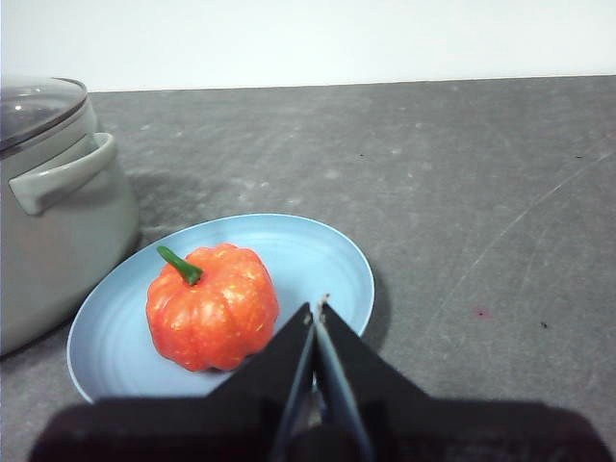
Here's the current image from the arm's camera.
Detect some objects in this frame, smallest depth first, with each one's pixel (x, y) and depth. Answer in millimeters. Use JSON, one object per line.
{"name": "orange toy pumpkin", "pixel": [218, 306], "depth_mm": 243}
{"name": "light blue plate", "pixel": [112, 352], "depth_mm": 285}
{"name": "gray pot", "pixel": [69, 208], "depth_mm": 288}

